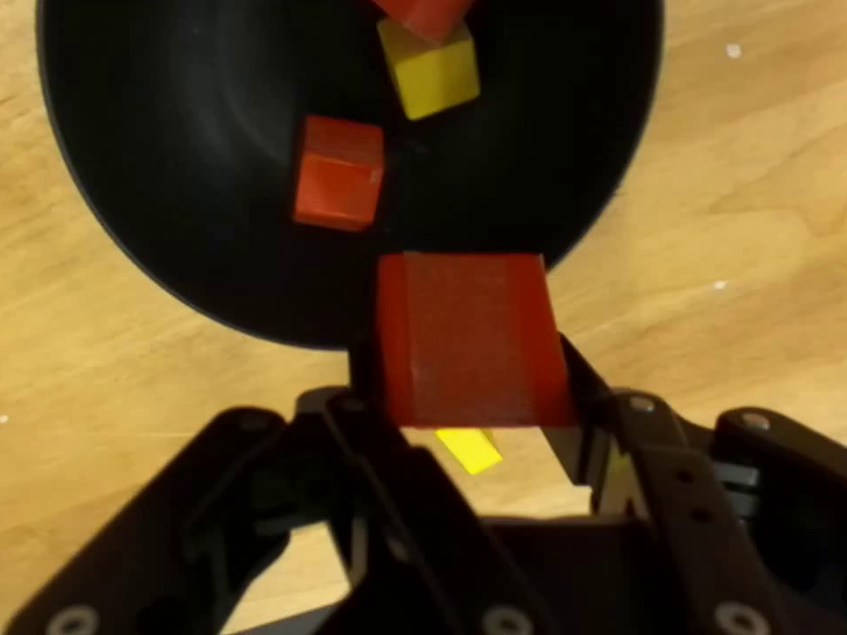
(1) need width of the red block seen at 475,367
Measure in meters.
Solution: 0.040 m
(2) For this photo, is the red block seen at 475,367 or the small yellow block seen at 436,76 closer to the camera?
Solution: the red block
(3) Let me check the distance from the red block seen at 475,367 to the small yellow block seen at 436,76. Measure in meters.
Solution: 0.123 m
